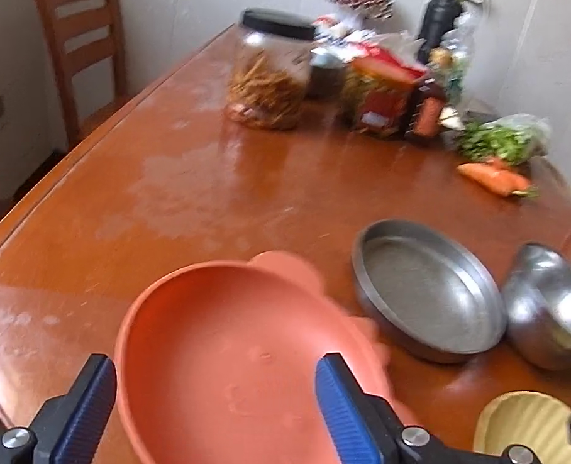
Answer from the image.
From the camera, how far is the table seen at [222, 190] in mm? A rough figure will do. Tell me briefly.
About 343 millimetres from the camera.
Are the camera and the pink plate seen at [242, 405] separated by more than 100 millimetres? Return a boolean.
true
What's the depth to the spot at pixel [216, 269] in mm? A rough figure will do. Tell me briefly.
Maybe 226 millimetres.
Is the spot at pixel [421, 343] more in the foreground than the spot at pixel [370, 266]? Return a boolean.
true
Need depth of the spot at pixel [367, 247] from the camera. Give it in mm. A rough figure will do. Tell me briefly.
Around 317 millimetres.
